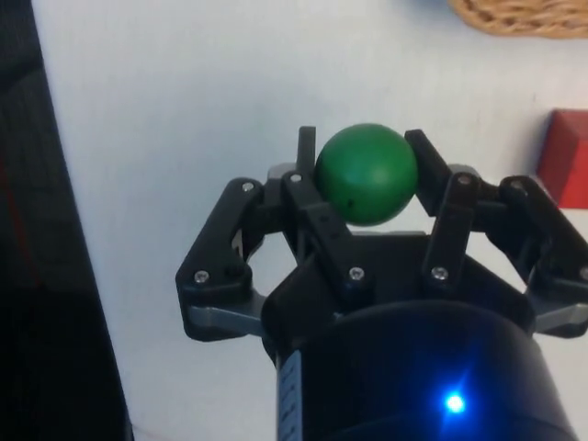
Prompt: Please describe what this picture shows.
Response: The picture shows a black robotic gripper with a blue light holding a green ball over a white surface, with a red block and part of a woven object at the right.

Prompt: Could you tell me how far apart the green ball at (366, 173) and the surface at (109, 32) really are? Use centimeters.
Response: Roughly 25.1cm.

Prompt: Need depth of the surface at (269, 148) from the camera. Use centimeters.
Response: Roughly 40.2cm.

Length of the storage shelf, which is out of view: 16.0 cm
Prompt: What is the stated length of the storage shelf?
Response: 16.0 cm

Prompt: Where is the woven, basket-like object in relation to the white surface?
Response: The woven, basket-like object is on the white surface.

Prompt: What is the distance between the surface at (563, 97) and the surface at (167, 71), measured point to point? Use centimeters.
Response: Roughly 26.2cm.

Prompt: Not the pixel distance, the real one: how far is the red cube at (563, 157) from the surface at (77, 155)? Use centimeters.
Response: Roughly 33.8cm.

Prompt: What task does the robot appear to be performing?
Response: The robot appears to be grasping a ball, possibly to pick it up or move it.

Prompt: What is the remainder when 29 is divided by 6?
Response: The remainder when 29 is divided by 6 is 5.

